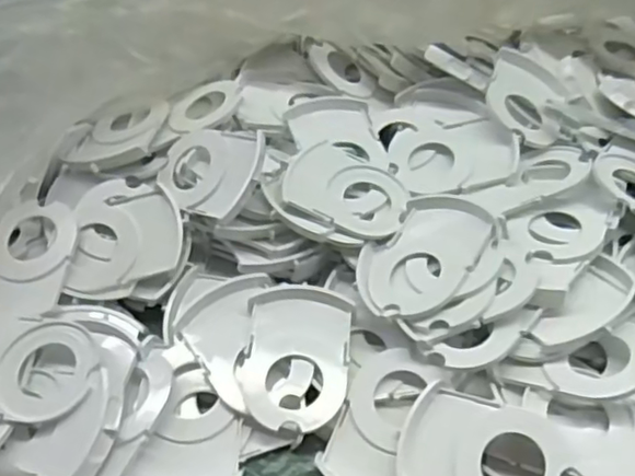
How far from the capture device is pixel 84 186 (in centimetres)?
42.3

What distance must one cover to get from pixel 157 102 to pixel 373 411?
25.7 cm

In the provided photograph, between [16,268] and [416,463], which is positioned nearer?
[416,463]

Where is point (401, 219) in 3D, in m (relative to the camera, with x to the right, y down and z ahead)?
(0.050, -0.011, 0.397)

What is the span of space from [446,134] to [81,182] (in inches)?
9.09

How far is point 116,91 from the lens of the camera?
441 mm

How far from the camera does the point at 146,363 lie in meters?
0.36

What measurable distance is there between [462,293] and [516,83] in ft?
0.54

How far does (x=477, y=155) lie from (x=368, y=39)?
0.429 ft

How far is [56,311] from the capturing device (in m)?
0.38

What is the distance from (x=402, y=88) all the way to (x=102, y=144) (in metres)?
0.21

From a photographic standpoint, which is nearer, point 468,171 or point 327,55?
point 468,171

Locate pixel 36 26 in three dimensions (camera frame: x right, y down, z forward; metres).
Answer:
(-0.169, -0.127, 0.421)

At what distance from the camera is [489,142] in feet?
1.37

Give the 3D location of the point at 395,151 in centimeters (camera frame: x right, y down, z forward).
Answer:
(5.1, -5.6, 43.6)

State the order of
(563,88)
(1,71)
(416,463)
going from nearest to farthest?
(416,463), (1,71), (563,88)

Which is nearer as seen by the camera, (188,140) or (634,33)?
(188,140)

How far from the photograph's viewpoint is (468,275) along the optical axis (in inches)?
13.86

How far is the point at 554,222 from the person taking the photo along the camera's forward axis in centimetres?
38.6

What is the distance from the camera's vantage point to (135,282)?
0.40 m

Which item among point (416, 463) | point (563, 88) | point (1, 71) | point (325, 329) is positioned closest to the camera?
point (416, 463)

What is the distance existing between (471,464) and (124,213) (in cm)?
24.5

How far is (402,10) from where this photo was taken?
1.492 ft
